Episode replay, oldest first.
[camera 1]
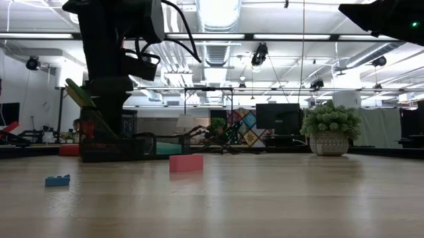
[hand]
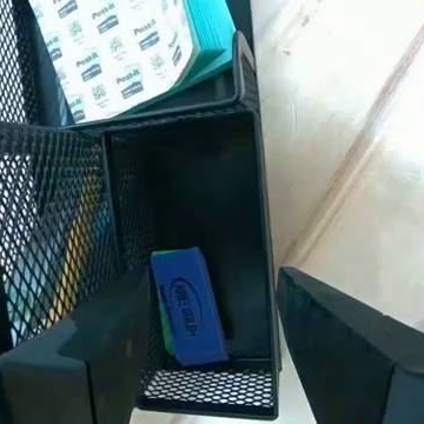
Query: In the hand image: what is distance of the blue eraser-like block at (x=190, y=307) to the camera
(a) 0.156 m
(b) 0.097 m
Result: a
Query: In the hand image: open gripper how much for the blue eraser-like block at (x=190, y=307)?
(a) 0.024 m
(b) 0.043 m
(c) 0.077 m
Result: a
